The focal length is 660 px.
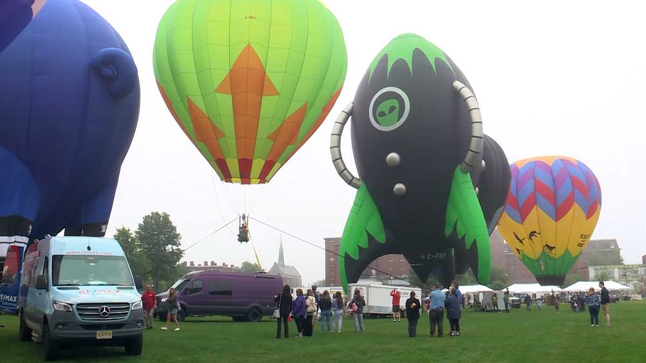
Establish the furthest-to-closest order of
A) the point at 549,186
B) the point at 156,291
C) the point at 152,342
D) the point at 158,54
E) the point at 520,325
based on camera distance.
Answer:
the point at 156,291 > the point at 549,186 > the point at 158,54 > the point at 520,325 > the point at 152,342

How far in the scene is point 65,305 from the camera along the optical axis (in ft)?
32.2

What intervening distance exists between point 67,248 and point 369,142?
11188 mm

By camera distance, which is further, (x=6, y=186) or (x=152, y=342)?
(x=6, y=186)

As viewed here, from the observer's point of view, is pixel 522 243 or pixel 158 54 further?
pixel 522 243

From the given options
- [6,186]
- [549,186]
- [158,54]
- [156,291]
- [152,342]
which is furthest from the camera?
[156,291]

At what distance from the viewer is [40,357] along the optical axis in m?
10.1

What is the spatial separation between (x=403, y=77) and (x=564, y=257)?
67.4 ft

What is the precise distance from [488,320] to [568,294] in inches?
1910

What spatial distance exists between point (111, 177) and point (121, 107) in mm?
2315

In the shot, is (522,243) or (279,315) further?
(522,243)

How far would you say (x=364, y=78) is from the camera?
2131cm

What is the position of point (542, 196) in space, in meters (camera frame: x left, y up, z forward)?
(-11.56, -0.79, 34.75)

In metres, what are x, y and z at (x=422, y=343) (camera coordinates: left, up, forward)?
(-1.95, -3.18, 12.93)

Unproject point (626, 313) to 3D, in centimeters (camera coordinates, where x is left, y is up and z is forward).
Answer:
(-1189, -519, 2584)

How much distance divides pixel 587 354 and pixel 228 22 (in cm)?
1604

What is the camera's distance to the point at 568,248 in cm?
3562

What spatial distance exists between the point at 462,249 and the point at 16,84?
42.4ft

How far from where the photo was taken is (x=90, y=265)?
11.0 metres

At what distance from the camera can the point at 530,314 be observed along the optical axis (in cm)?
2784

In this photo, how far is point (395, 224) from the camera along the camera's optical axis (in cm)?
2077

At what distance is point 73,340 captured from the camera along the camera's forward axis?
384 inches

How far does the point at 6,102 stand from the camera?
50.5 feet
